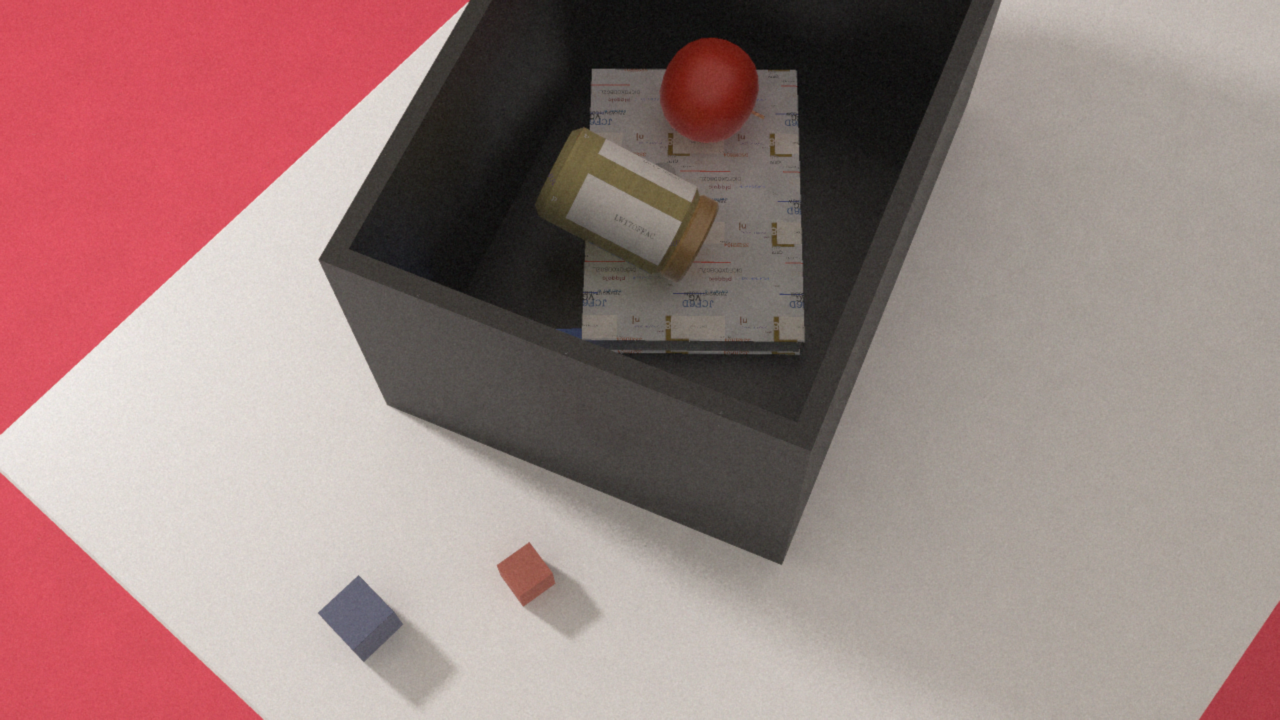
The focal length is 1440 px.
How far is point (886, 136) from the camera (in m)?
1.106
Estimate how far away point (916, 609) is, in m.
0.959
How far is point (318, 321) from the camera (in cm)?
105.4
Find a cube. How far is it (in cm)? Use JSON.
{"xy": [360, 618], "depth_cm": 92.8}
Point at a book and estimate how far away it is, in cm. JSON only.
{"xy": [741, 244], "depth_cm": 104.3}
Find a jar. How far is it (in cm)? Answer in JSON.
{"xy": [626, 205], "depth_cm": 97.1}
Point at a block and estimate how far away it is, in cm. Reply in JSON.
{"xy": [526, 574], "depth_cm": 94.7}
